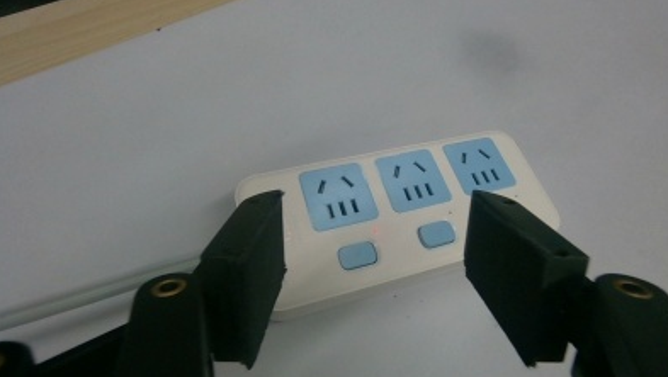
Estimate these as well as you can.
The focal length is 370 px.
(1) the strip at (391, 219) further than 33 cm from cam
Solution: no
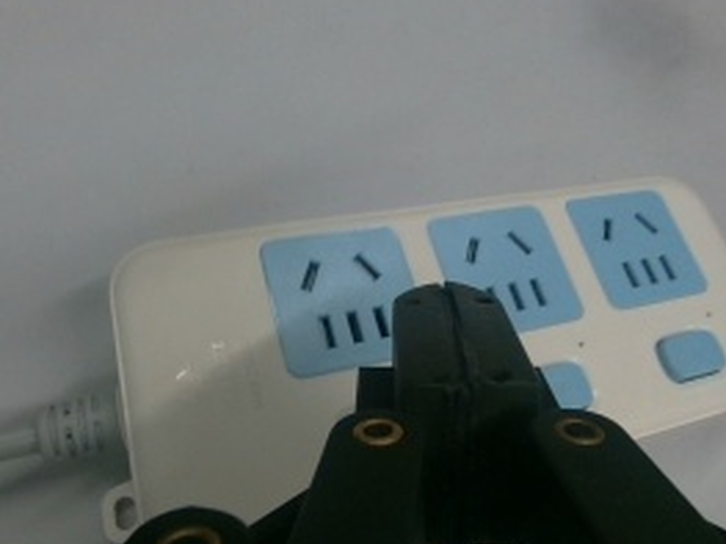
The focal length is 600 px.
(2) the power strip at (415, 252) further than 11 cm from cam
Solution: yes
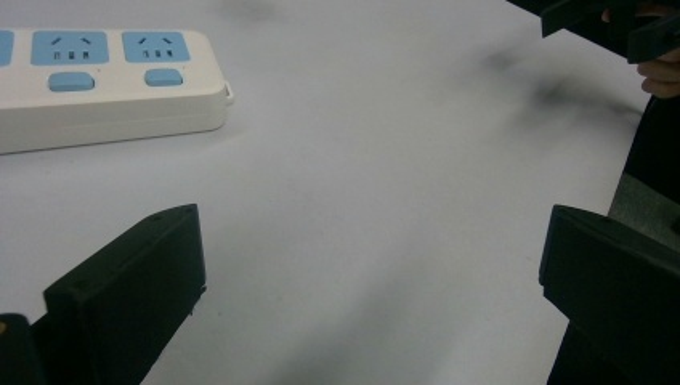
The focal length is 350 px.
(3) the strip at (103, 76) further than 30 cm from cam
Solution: no
